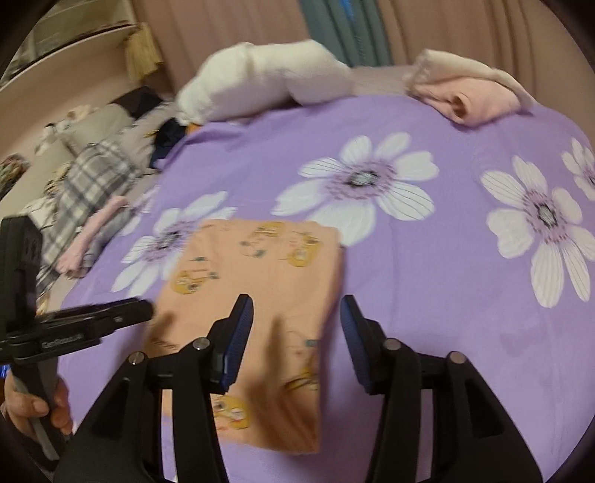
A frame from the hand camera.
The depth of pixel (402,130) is 0.348 m.
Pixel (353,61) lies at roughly 0.862 m from the camera.
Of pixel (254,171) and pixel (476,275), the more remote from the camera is pixel (254,171).
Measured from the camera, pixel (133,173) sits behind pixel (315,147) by 0.346 m.
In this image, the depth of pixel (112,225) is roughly 0.453 m.
